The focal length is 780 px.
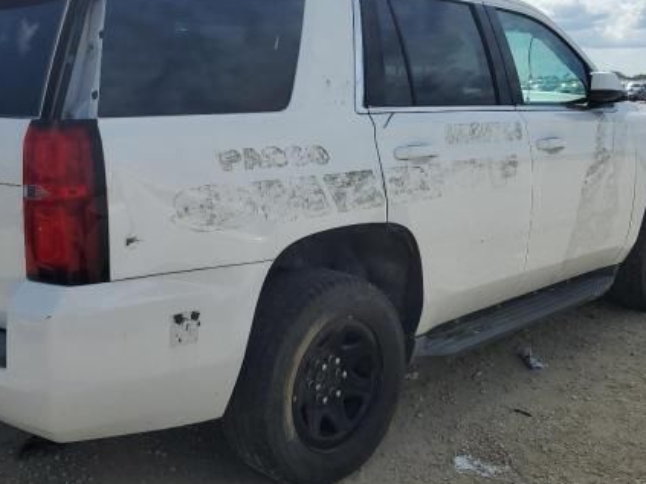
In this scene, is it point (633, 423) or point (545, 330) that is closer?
point (633, 423)

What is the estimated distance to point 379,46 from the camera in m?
3.15

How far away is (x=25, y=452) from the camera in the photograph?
319 cm

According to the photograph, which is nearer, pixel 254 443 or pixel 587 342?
pixel 254 443

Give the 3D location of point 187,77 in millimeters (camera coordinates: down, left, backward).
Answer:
(-529, 435, -2461)

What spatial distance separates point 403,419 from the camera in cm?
369

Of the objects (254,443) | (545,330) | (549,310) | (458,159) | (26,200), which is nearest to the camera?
(26,200)

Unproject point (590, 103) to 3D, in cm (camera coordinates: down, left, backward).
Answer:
(-75, -144, -432)

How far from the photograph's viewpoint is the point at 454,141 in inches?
132

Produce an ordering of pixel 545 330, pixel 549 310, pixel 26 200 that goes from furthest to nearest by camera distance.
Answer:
pixel 545 330, pixel 549 310, pixel 26 200

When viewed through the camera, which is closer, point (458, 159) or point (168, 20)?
point (168, 20)

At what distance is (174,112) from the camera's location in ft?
7.87

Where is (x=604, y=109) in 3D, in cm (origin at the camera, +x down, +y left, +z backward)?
(-74, -155, -443)

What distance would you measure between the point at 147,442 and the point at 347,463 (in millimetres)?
888

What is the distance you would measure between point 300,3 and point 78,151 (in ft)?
3.69

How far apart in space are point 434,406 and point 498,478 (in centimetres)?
66

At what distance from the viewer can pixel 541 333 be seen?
497cm

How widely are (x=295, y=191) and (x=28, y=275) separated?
36.3 inches

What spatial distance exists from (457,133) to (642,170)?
6.18ft

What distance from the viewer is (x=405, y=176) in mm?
3105

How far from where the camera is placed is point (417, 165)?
3168 millimetres

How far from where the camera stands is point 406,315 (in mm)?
3425

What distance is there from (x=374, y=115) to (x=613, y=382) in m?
2.15
